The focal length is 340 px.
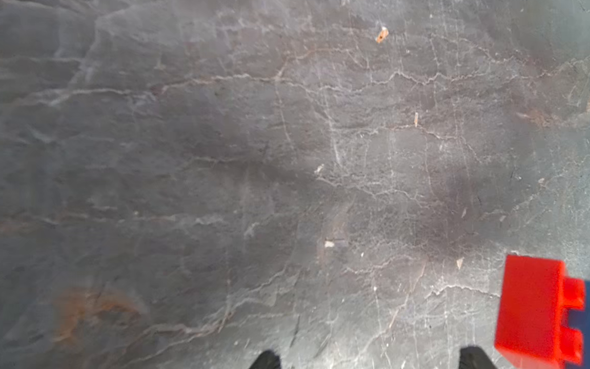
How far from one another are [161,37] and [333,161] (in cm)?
6.9

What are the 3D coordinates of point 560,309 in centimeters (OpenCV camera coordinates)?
(8.5, 3.8, 9.7)

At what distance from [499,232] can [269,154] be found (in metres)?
0.138

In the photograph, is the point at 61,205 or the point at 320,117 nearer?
the point at 61,205

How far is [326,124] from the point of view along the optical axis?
0.138m

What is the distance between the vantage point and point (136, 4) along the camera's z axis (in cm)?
11.5

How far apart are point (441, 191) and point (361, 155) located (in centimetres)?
5.0

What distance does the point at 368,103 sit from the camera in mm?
146

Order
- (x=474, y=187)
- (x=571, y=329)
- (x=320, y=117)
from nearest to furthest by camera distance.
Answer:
(x=571, y=329) → (x=320, y=117) → (x=474, y=187)

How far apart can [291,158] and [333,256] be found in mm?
40

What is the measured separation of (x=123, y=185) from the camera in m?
0.113

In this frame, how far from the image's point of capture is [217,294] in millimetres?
121

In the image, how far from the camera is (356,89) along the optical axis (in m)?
0.144

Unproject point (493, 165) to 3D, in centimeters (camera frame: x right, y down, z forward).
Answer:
(11.3, -1.0, 17.7)

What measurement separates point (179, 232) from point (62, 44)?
58 mm

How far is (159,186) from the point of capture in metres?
0.116

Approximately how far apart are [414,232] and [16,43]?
0.146m

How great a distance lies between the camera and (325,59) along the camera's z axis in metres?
0.139

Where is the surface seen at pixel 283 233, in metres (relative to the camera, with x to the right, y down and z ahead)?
(-0.003, 0.017, 0.130)

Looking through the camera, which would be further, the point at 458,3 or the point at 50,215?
the point at 458,3

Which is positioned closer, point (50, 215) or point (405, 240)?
point (50, 215)

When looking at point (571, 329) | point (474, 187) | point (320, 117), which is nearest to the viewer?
point (571, 329)

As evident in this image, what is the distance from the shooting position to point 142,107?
0.377 ft
